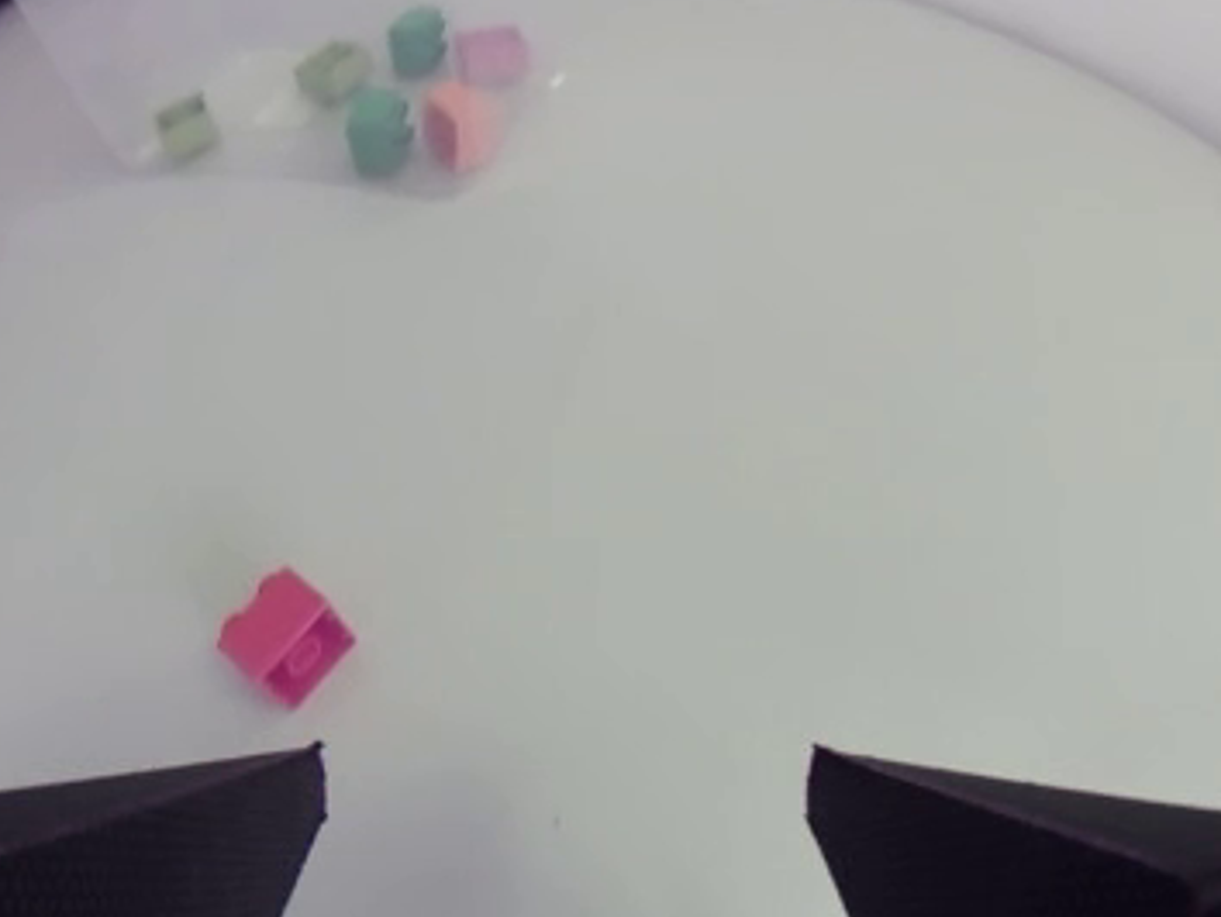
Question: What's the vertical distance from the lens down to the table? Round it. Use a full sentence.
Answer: The lens's height over the table is 23 centimetres.

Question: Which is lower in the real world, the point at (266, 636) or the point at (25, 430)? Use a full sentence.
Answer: Of the point at (266, 636) and the point at (25, 430), the point at (25, 430) is lower.

